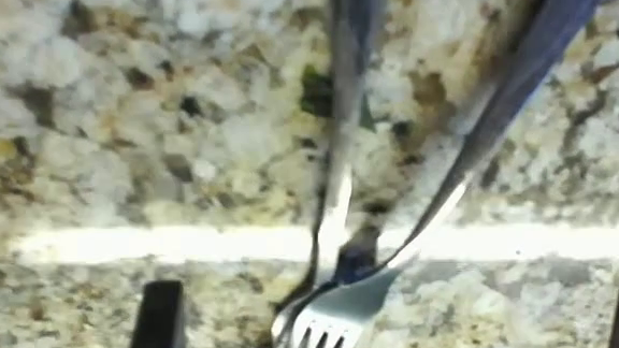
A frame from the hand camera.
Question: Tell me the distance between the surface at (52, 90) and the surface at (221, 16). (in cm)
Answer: 4.8

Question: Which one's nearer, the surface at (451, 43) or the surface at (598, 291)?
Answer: surface at (451, 43)

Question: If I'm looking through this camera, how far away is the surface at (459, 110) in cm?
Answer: 22.5

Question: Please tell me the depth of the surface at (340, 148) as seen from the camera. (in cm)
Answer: 22.3

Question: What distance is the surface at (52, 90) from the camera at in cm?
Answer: 20.4

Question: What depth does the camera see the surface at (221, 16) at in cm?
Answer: 20.1

